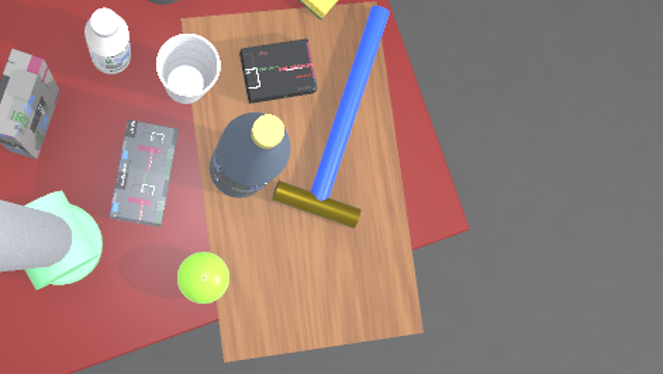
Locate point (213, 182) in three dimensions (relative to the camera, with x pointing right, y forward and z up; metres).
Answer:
(-0.149, 1.134, 0.006)

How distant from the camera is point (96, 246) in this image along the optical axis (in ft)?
3.50

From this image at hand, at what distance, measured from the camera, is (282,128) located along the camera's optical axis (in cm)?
85.3

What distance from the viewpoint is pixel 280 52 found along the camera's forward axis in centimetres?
114.1

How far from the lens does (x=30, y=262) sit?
0.75 metres

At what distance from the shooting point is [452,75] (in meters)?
2.10

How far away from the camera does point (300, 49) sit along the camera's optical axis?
1146 mm

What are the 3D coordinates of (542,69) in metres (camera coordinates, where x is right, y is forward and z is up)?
(0.493, 2.149, 0.275)

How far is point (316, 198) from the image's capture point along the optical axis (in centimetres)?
113.3

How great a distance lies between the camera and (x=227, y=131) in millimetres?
950

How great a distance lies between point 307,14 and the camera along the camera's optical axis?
1181 mm
